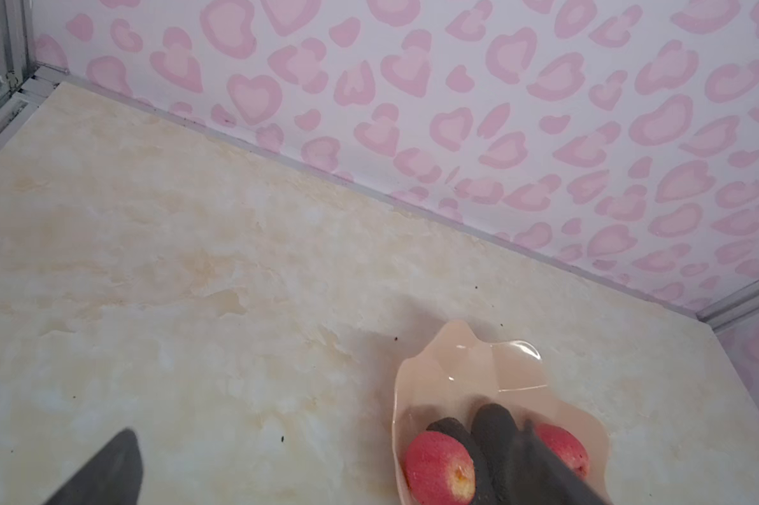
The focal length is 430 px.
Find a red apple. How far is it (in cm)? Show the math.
Position in the image: (440, 475)
Endpoints: (406, 478), (473, 465)
Size in the image = sqrt((473 - 406)**2 + (478 - 465)**2) = 68 px
Real size ~ 5.2 cm
Distance from the camera = focal length * real size / size in the image = 430 * 5.2 / 68 = 32.9 cm
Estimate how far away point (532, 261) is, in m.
0.68
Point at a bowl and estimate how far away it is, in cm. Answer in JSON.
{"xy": [466, 372], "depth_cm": 45.9}
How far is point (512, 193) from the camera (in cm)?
64.9
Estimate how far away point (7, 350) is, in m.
0.34
